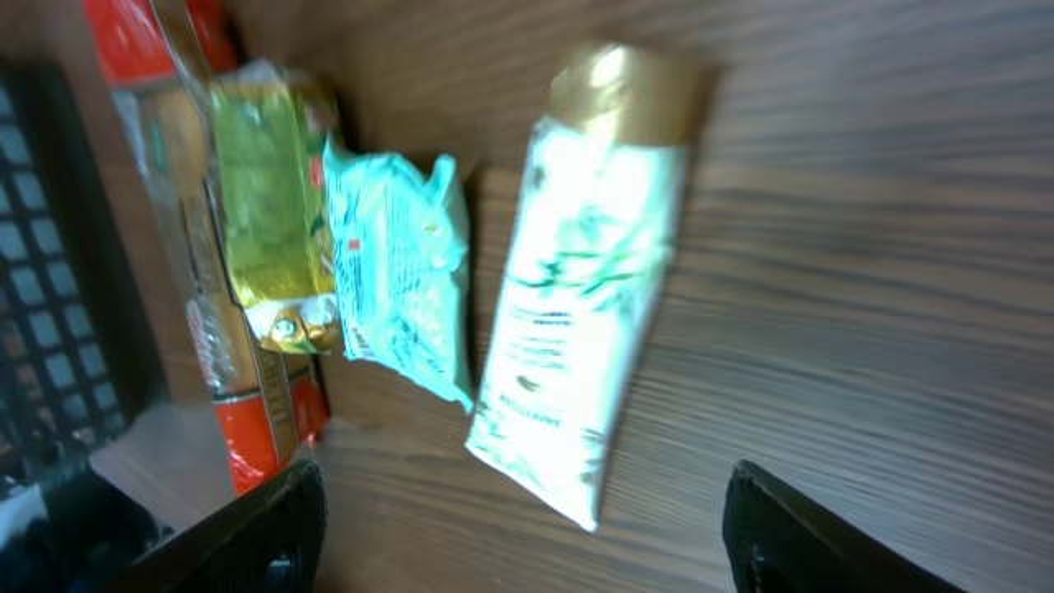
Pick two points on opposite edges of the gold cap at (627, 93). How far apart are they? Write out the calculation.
True span ~ 2.7 cm
Edge pixels: (618, 140), (636, 48)
Span in the image = sqrt((636 - 618)**2 + (140 - 48)**2) = 94 px
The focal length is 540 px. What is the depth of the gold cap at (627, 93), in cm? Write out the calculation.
Distance = focal length * true span / span in the image = 540 * 2.7 / 94 = 15.5 cm
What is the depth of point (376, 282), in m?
0.263
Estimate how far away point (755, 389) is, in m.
0.204
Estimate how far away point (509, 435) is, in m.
0.247
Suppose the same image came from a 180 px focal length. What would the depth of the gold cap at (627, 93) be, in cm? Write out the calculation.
Distance = focal length * true span / span in the image = 180 * 2.7 / 94 = 5.2 cm
